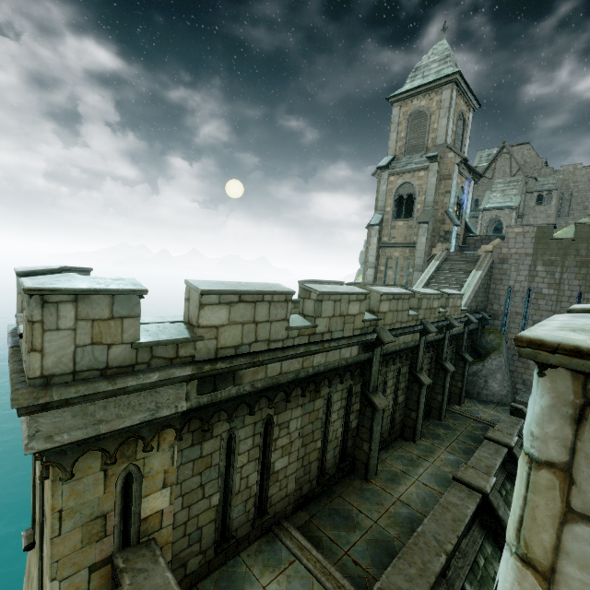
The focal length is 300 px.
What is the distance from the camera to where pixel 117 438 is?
4.50 metres

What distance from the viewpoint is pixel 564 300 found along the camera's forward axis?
1675 cm

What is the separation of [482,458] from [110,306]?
11916mm

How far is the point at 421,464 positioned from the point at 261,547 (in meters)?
6.42

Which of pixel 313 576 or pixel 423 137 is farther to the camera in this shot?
pixel 423 137

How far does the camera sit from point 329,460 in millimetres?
8703

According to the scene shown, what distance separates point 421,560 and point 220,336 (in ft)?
20.6

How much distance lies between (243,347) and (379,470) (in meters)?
7.49

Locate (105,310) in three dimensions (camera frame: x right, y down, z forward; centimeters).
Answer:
(-259, 21, 403)

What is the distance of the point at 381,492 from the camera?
8891mm

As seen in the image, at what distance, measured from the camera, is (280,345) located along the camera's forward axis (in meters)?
6.39

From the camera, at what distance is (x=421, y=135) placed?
2389cm

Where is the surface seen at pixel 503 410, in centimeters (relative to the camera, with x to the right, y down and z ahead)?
(1135, 629, 1603)

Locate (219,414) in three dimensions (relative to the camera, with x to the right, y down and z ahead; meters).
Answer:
(-1.47, 2.34, 5.78)

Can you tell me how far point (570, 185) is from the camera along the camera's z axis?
42.7m

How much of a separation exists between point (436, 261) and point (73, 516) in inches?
858

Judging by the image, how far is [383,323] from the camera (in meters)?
9.45

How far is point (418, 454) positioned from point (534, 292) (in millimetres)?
13326

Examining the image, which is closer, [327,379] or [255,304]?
[255,304]

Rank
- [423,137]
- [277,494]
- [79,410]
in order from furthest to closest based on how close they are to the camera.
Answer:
[423,137], [277,494], [79,410]

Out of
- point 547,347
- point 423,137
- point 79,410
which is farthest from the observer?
point 423,137

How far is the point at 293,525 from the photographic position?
7.45 meters

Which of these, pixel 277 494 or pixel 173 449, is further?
pixel 277 494
